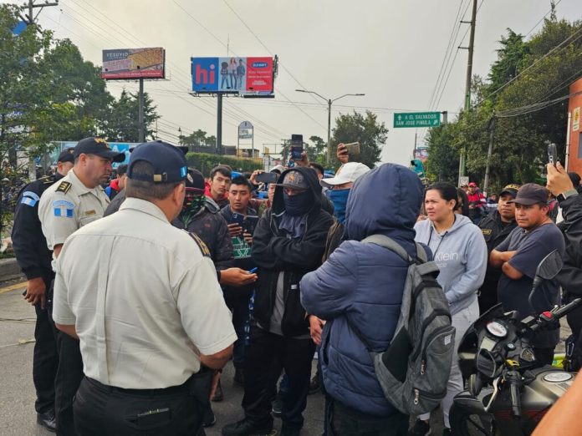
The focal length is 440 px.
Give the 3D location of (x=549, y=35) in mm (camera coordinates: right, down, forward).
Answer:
(19235, -13580, 32375)

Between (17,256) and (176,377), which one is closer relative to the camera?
(176,377)

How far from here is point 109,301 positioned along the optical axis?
5.81ft

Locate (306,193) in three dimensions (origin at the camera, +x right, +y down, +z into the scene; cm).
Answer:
(12, -19, 337)

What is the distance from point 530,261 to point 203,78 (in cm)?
5262

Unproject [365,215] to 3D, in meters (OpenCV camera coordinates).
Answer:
(0.36, -0.01, 2.13)

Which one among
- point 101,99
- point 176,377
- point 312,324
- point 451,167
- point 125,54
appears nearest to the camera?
point 176,377

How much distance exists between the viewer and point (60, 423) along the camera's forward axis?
2.75 meters

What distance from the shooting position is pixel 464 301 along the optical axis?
3465 mm

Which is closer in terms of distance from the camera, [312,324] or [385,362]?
[385,362]

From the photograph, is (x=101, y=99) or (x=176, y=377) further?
(x=101, y=99)

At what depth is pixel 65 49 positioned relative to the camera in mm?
8836

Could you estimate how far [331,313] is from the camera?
2.09 meters

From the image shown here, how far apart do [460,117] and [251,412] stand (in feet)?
106

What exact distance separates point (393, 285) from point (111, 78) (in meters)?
58.6

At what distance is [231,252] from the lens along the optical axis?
3.57m

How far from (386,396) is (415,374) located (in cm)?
16

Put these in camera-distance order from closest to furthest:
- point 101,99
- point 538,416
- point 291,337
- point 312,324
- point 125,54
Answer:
point 538,416 → point 312,324 → point 291,337 → point 125,54 → point 101,99

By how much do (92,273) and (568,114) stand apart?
1309 inches

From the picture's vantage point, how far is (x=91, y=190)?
3348 millimetres

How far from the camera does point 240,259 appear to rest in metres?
4.04

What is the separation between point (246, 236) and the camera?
443 centimetres

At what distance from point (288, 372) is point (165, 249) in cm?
195
